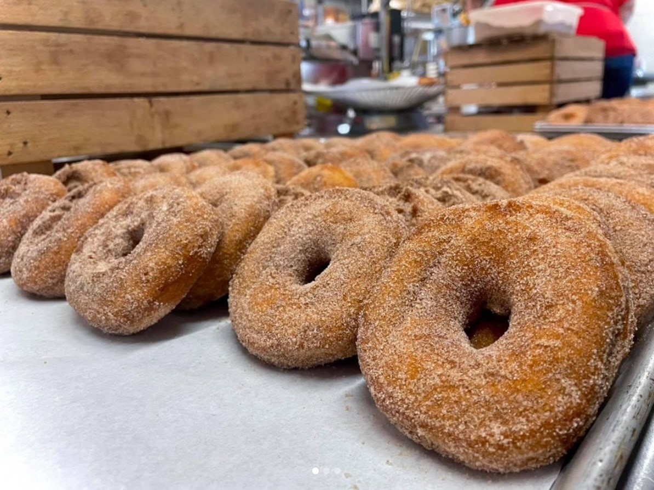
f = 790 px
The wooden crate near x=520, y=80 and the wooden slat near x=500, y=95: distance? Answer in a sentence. The vector from the wooden crate near x=520, y=80 to the wooden slat near x=500, y=95 has a length of 63 mm.
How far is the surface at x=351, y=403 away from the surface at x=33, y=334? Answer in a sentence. The Euclidean distance from the surface at x=351, y=403 to the surface at x=33, y=334 measures 490 mm.
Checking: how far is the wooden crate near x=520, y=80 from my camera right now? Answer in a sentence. The photo places the wooden crate near x=520, y=80 at a depth of 2039 mm.
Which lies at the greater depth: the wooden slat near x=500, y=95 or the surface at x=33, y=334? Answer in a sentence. Seen from the camera, of the wooden slat near x=500, y=95 and the surface at x=33, y=334 the further one is the wooden slat near x=500, y=95.
